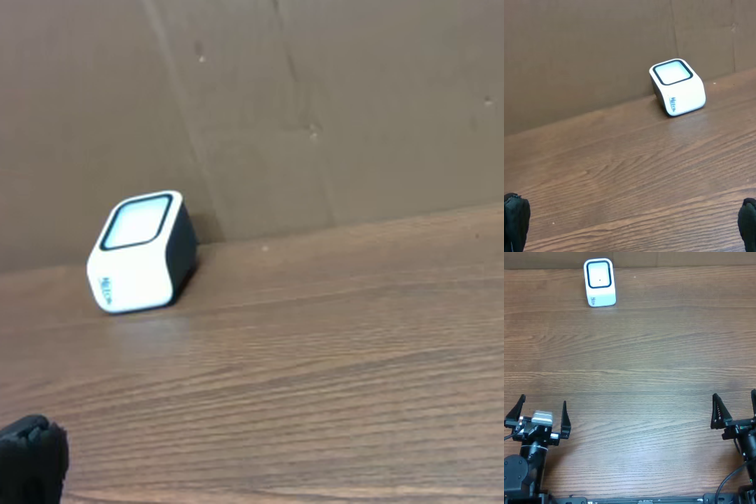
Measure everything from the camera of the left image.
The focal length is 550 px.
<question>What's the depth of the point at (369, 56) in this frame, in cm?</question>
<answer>54.4</answer>
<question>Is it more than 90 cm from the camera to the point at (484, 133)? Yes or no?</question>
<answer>no</answer>
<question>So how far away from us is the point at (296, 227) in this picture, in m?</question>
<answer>0.670</answer>
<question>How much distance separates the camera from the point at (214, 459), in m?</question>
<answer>0.365</answer>
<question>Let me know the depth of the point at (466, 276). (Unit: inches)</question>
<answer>18.0</answer>
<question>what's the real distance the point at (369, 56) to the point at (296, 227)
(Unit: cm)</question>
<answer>22.1</answer>
